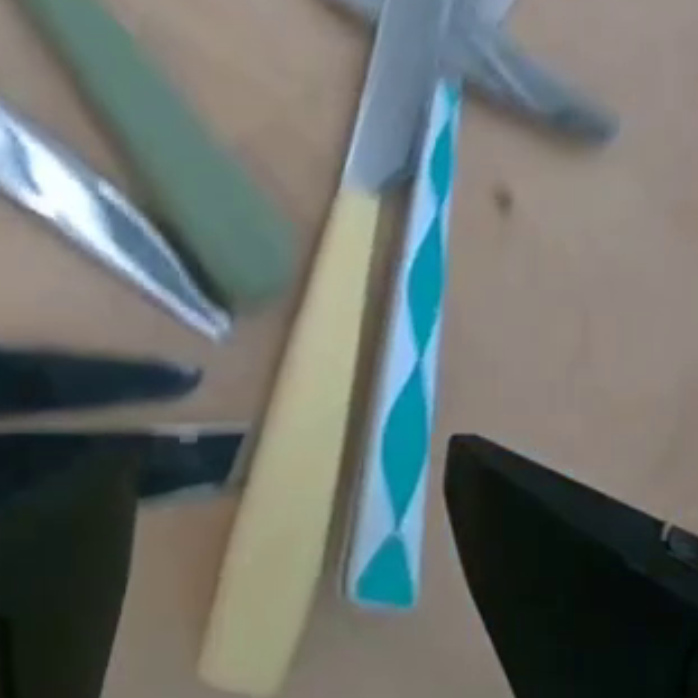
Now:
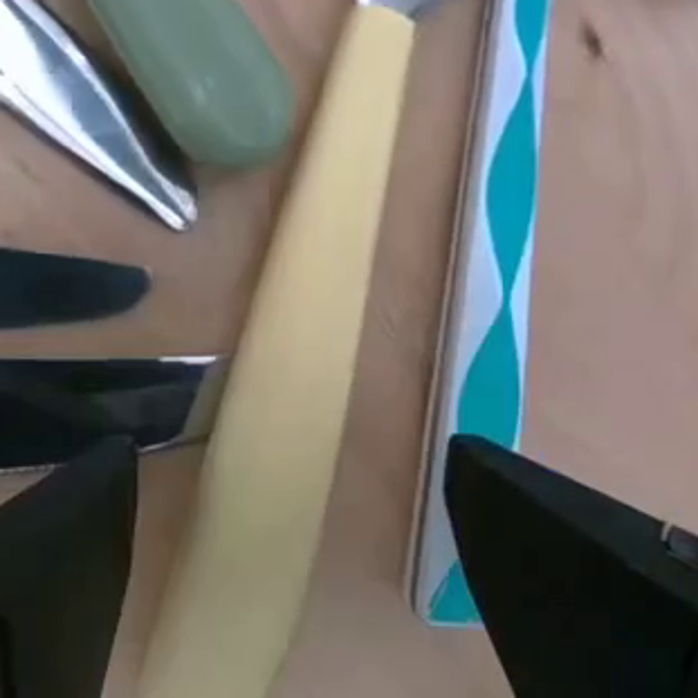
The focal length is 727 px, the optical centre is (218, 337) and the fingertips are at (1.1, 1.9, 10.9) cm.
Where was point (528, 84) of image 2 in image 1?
[438, 216]
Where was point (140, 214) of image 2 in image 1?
[193, 331]
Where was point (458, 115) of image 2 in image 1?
[391, 244]
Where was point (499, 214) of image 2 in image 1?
[416, 310]
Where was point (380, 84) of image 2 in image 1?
[354, 239]
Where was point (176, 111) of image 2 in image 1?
[216, 263]
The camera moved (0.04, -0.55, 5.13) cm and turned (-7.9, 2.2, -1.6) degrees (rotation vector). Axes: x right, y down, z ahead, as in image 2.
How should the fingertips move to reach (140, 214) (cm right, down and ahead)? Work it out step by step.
In image 1: (193, 331)
Lens distortion: small
With the camera's turn undone = (193, 331) rotated by (7.9, -2.2, 1.6) degrees = (166, 229)
Parallax in x = 166 - 140 = 26 px
Pixels from centre = 166 - 218 = -52 px
Depth = (focal length * move right - pixels from centre * move ahead) / parallax = (727 * 0.04 - (-52) * 5.13) / 26 = (29.08 - (-266.76)) / 26 = 295.84 / 26 = 11.4 cm
Right of the camera = (x - centre x) * depth / focal length = (140 - 218) * 11.4 / 727 = -1.2 cm
Down from the camera = (y - centre y) * depth / focal length = (214 - 337) * 11.4 / 727 = -1.9 cm
From the fingertips = (right, down, depth) - fingertips = (-1.2, -1.9, 11.4) - (1.1, 1.9, 10.9) = (-2.3, -3.8, 0.5) cm
Would the fingertips close on that exact spot? no
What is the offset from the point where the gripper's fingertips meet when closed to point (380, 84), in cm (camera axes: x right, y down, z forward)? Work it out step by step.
In image 1: (354, 239)
Lens distortion: small
With the camera's turn undone = (354, 239) rotated by (7.9, -2.2, 1.6) degrees = (333, 139)
Parallax in y = 139 - 84 = 55 px
Pixels from centre = 139 - 337 = -198 px
Depth = (focal length * move down - pixels from centre * move ahead) / parallax = (727 * (-0.55) - (-198) * 5.13) / 55 = (-399.85 - (-1015.74)) / 55 = 615.89 / 55 = 11.2 cm
Right of the camera = (x - centre x) * depth / focal length = (380 - 218) * 11.2 / 727 = 2.5 cm
Down from the camera = (y - centre y) * depth / focal length = (84 - 337) * 11.2 / 727 = -3.9 cm
From the fingertips = (right, down, depth) - fingertips = (2.5, -3.9, 11.2) - (1.1, 1.9, 10.9) = (1.4, -5.8, 0.3) cm
Would the fingertips close on that exact spot? no
